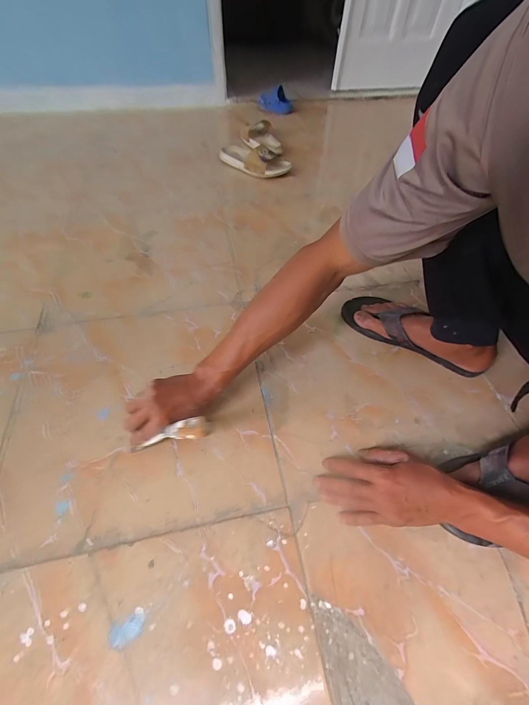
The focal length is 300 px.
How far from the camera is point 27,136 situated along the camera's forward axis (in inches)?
40.33

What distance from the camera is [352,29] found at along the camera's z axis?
48.43 inches

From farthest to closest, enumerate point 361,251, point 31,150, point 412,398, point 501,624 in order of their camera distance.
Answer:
point 31,150 → point 412,398 → point 501,624 → point 361,251

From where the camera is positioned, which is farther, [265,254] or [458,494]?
[265,254]

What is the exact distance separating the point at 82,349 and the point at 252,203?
24.52 inches

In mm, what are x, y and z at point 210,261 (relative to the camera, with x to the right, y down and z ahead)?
(-127, -216, 707)

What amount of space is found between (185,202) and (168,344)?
564mm

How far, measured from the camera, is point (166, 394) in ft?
1.378

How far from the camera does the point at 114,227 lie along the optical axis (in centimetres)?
78.7

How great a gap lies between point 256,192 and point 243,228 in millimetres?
204

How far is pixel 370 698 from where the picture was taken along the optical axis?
316mm

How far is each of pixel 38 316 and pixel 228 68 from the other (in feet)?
5.275

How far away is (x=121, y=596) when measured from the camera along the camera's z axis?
35.6 centimetres

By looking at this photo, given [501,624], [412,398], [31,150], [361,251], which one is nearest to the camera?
[361,251]

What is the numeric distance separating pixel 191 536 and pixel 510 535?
37.6cm

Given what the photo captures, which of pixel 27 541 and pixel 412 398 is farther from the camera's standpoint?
pixel 412 398

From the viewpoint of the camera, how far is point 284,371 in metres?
0.543

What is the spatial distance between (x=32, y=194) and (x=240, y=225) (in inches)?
24.31

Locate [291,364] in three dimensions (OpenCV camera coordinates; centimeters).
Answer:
(4.9, 2.2, 55.4)

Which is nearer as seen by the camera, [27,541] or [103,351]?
[27,541]

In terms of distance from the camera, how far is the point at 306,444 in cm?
46.9

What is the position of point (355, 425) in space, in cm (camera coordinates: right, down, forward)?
(15.0, 12.0, 49.1)

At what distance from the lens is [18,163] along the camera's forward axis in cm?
95.2
